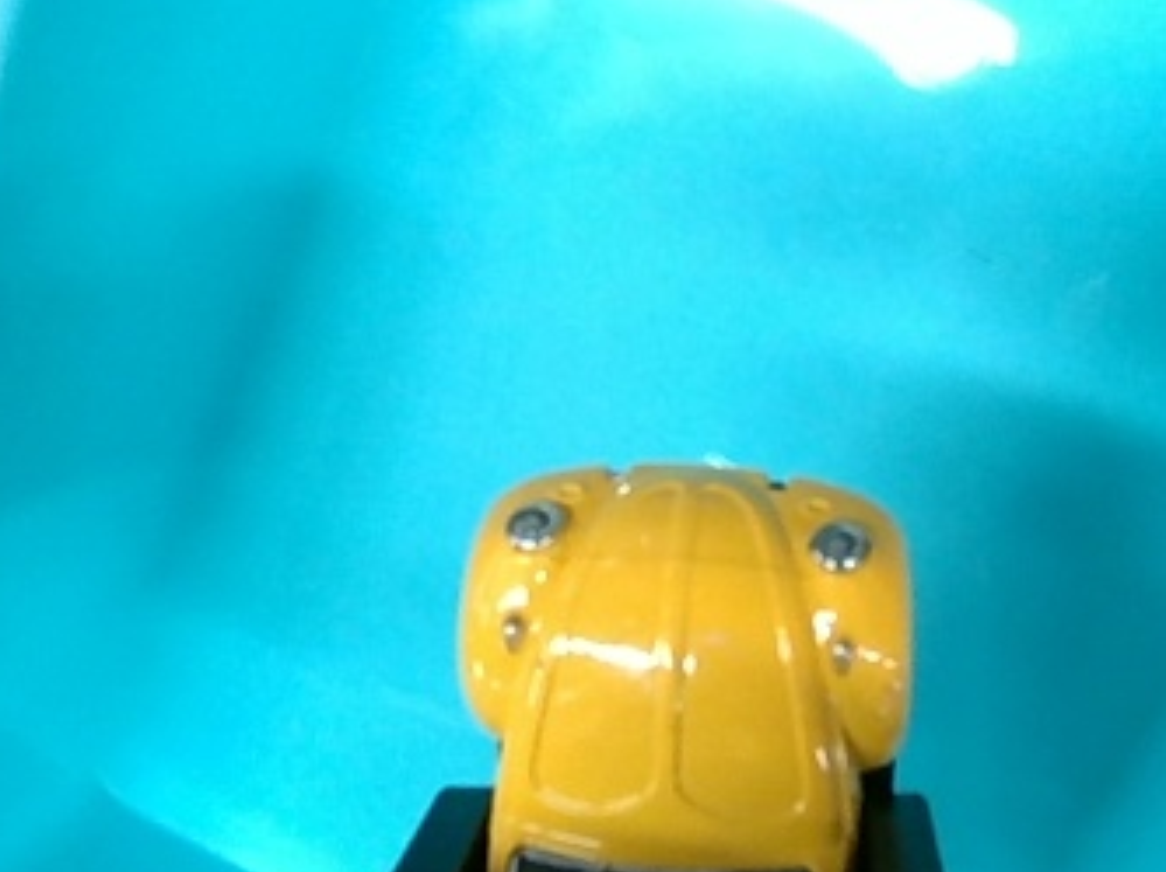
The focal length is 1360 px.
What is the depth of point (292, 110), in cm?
27.1
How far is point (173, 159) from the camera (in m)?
0.244
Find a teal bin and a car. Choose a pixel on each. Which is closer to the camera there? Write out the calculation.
Teal bin: at (999, 40), depth: about 26.6 cm
Car: at (688, 632), depth: about 13.2 cm
Comparison: 13.2 < 26.6
Answer: car
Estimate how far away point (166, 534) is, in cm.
30.8
